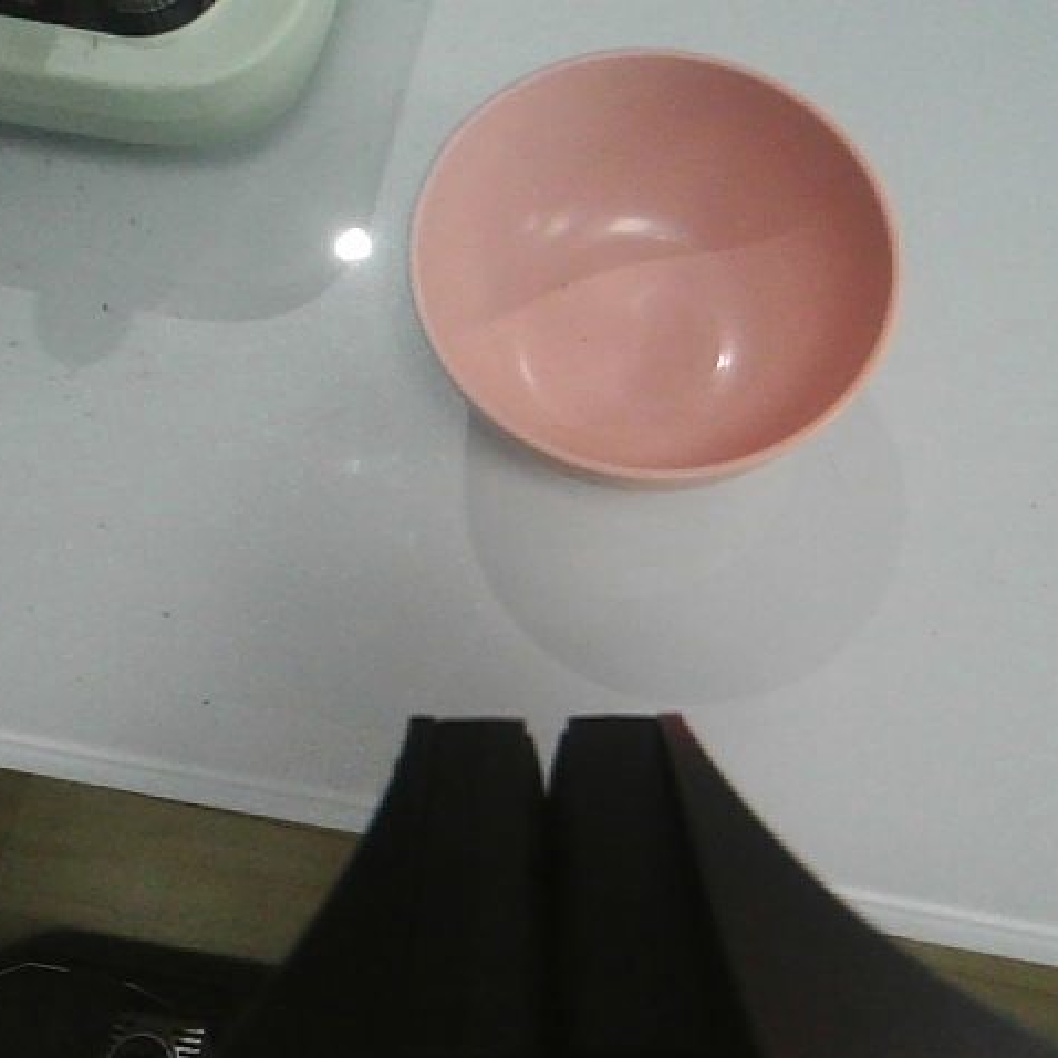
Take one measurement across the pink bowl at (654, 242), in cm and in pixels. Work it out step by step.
Real size ≈ 13.5 cm
Edges: (412, 265), (893, 265)
Apparent size = 893 - 412 = 481 px
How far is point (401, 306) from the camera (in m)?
0.361
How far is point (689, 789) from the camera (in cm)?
9.5
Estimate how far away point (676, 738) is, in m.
0.106
